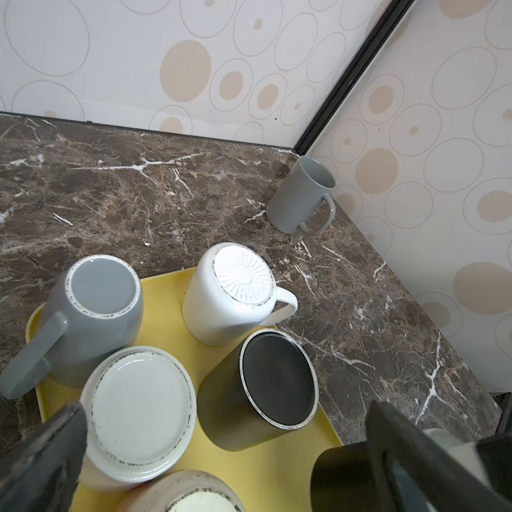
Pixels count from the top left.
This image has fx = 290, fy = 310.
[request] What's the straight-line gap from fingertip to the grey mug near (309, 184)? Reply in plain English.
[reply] 43.5 cm, roughly.
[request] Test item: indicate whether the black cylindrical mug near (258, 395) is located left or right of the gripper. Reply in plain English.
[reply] For the black cylindrical mug near (258, 395), it's right.
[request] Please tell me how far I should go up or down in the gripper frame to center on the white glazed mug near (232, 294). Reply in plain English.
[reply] In the gripper's frame, the vertical correction needed to align with the white glazed mug near (232, 294) is 7.0 cm down.
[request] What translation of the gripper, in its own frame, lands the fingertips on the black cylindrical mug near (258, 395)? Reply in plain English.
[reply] Go 2.6 cm right, 10.5 cm down and 9.4 cm forward.
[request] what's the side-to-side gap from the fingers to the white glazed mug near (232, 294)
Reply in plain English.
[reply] 0.8 cm right.
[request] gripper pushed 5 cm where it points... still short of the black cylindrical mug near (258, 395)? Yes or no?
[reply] yes
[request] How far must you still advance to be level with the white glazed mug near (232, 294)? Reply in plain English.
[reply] Roughly 17.6 cm ahead of the tips.
